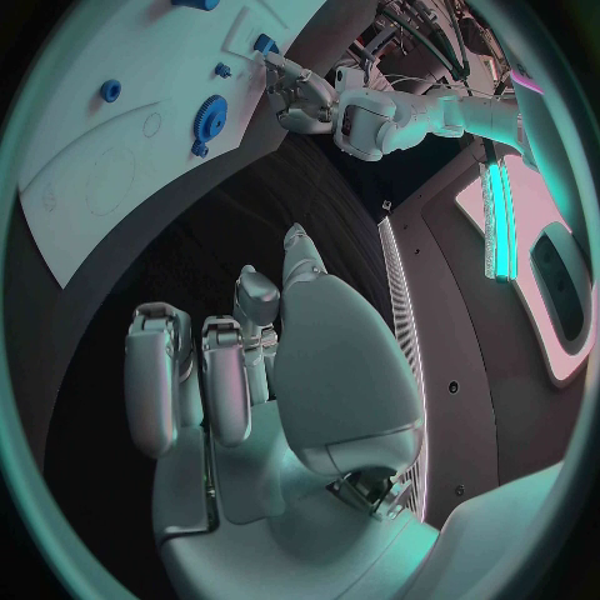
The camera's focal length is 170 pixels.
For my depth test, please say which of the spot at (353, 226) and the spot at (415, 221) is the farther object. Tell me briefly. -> Probably the spot at (415, 221).
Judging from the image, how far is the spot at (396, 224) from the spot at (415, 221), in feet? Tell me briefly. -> Somewhere around 1.1 feet.
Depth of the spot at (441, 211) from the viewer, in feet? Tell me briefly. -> Maybe 5.8 feet.
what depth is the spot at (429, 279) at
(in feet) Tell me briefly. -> 5.4 feet from the camera.
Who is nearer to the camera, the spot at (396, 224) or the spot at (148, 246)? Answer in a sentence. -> It's the spot at (148, 246).
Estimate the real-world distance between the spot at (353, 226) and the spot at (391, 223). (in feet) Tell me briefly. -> Somewhere around 4.4 feet.
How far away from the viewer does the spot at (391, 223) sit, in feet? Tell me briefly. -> Estimated at 8.3 feet.
